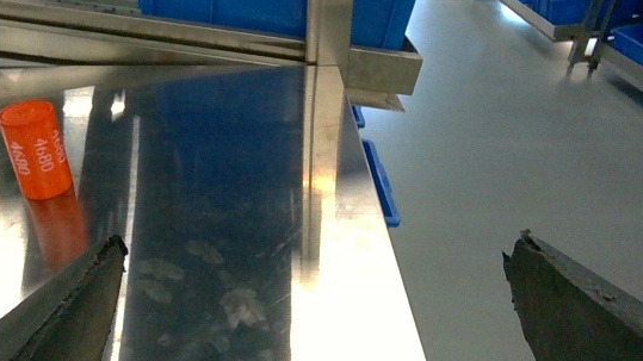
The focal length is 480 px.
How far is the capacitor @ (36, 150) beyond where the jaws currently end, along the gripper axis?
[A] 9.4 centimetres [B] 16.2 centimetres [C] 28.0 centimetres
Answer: C
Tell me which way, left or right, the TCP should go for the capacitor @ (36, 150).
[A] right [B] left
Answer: B
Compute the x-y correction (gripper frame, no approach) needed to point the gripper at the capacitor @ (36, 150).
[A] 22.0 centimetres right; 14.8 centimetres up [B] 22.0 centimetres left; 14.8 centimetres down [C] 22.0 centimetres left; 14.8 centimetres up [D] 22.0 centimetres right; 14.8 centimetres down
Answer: B
